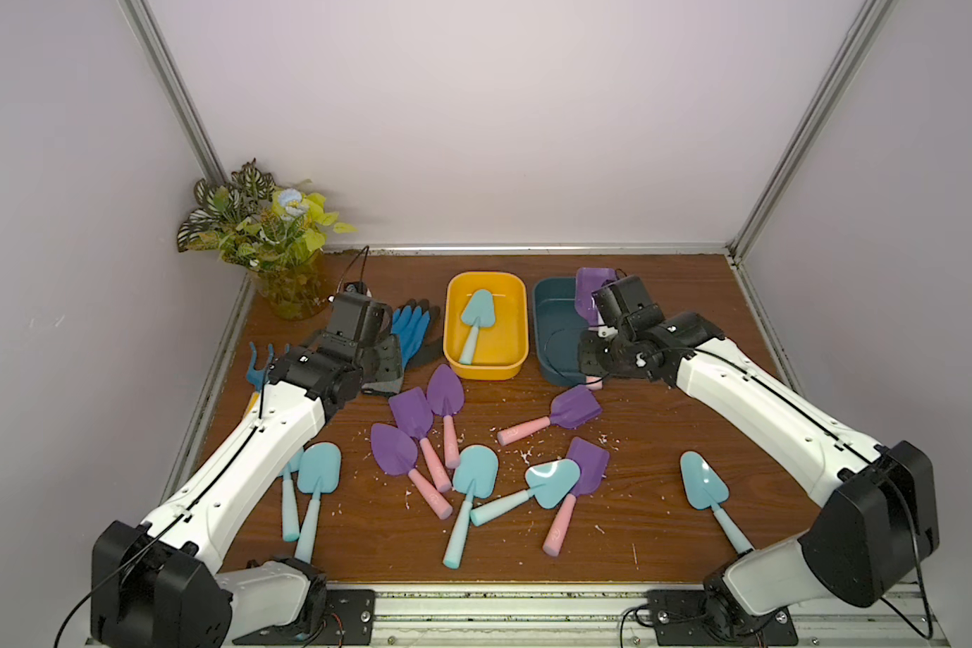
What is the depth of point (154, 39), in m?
0.86
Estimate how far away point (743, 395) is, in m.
0.51
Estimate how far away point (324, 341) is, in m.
0.62
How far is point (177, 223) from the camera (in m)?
0.96
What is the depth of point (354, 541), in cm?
82.4
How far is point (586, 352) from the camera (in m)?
0.75
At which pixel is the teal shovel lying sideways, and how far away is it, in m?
(548, 482), 0.875 m
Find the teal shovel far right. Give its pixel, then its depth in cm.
(705, 489), 85.7 cm
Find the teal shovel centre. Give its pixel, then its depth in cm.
(475, 471), 88.4 cm
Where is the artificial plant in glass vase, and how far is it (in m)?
(274, 229), 0.996 m
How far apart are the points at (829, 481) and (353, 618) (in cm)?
64.9
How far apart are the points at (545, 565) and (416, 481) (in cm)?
24.3
